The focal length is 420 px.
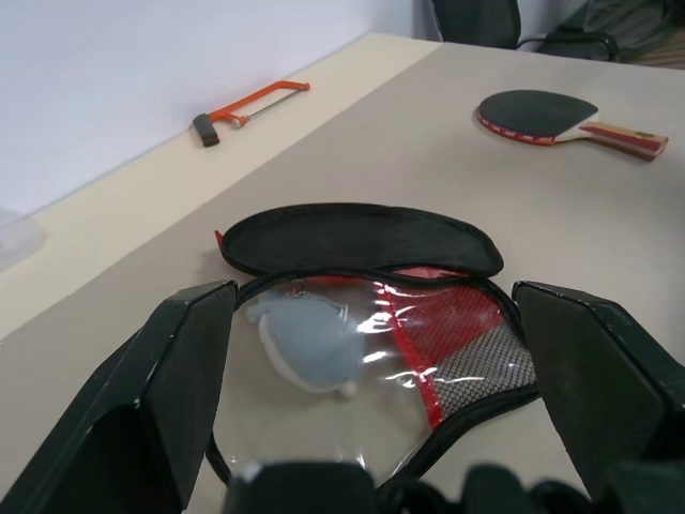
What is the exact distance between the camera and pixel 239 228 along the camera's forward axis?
395 millimetres

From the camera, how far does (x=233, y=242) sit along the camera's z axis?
0.379 metres

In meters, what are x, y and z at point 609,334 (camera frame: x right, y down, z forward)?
(0.044, 0.013, 0.069)

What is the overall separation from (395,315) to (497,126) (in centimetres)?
36.2

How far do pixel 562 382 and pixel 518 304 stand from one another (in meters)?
0.025

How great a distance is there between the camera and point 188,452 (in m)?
0.070

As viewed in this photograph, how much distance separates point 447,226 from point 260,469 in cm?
36.6

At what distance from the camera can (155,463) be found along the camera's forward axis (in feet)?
0.205

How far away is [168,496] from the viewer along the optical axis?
0.066 meters

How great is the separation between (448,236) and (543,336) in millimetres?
298

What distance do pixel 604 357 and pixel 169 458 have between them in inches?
2.82

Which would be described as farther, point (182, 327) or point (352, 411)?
point (352, 411)

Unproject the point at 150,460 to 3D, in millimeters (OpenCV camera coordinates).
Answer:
(-29, 30, 62)

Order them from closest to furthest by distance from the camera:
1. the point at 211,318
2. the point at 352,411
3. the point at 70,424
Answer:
the point at 70,424, the point at 211,318, the point at 352,411

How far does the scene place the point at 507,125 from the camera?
0.553 metres

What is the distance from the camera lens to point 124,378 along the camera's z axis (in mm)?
61

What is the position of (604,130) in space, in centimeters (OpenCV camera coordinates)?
(32.3, -15.9, 51.6)

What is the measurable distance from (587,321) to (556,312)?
1.1 centimetres

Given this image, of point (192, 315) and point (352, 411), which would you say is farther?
point (352, 411)

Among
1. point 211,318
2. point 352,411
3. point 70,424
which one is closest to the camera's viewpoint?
point 70,424

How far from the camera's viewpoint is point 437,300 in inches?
12.87

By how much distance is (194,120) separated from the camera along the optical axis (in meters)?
0.667

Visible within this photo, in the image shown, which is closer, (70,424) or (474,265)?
(70,424)
